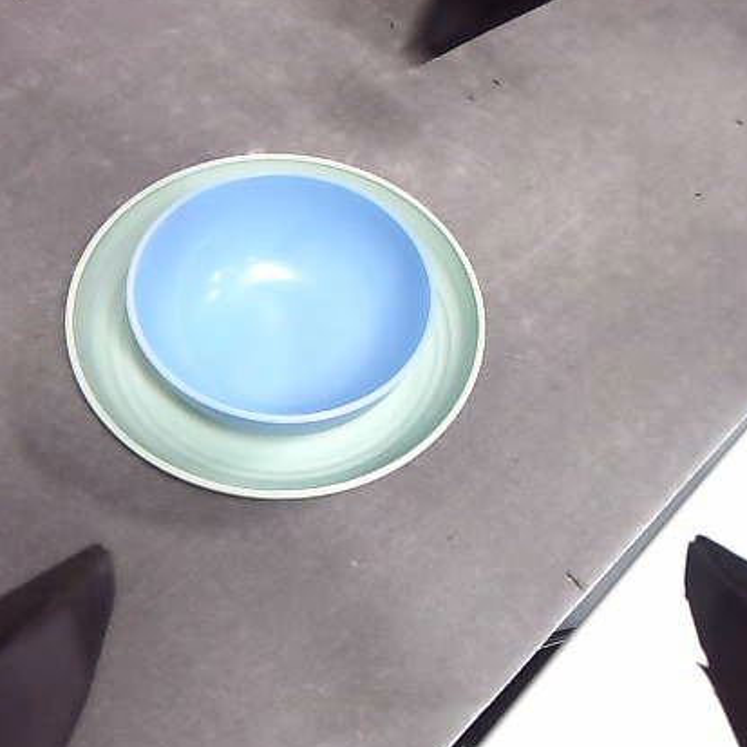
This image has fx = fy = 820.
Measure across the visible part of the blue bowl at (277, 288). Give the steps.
True size ≈ 14.0 cm
Opposite edges: (127, 286), (429, 315)
Apparent size = sqrt((429 - 127)^2 + (315 - 286)^2) = 303 px
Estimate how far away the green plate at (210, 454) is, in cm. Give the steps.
True size ≈ 20.1 cm
Opposite edges: (66, 327), (483, 327)
Apparent size = 483 - 66 = 417 px
Depth = focal length * true size / apparent size = 820 * 20.1 / 417 = 39.5 cm
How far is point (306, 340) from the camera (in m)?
0.41
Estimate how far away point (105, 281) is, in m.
0.41
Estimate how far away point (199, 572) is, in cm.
35.8
